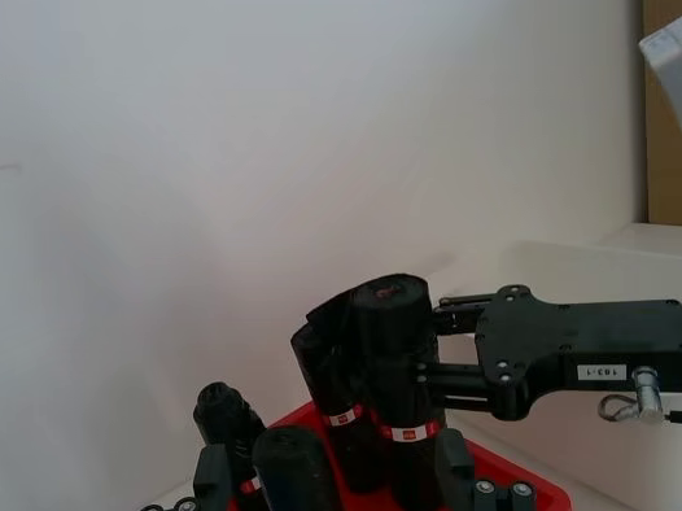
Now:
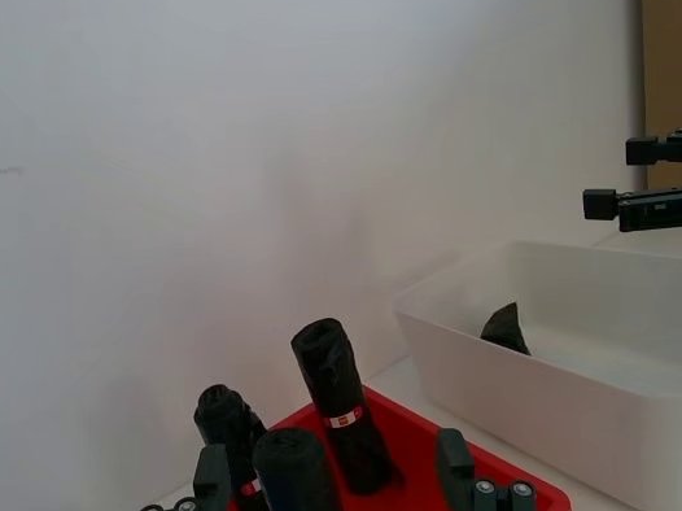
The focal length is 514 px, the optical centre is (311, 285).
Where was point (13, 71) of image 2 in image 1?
[12, 68]
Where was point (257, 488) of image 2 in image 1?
[256, 486]
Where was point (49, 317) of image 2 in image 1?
[48, 315]
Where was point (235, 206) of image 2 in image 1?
[235, 204]
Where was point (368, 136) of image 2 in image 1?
[369, 134]
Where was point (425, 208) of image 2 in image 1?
[426, 206]
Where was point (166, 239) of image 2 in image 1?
[165, 237]
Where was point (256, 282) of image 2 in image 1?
[255, 280]
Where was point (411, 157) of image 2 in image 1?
[412, 155]
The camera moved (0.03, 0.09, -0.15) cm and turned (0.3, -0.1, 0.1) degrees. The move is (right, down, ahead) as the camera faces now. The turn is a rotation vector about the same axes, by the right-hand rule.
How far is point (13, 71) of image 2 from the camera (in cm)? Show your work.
Match in image 1: (12, 68)
Lens distortion: small
With the camera's turn undone = (12, 68) rotated by (-0.3, 0.1, -0.1) degrees = (13, 72)
Disparity in y = 72 - 71 = 1 px, too small to triangulate
Estimated depth: about 40.7 cm
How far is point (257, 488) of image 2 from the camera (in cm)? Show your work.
Match in image 1: (256, 486)
Lens distortion: small
With the camera's turn undone = (256, 486) rotated by (-0.3, 0.1, -0.1) degrees = (257, 489)
Disparity in y = 489 - 488 = 1 px, too small to triangulate
Estimated depth: about 37.0 cm
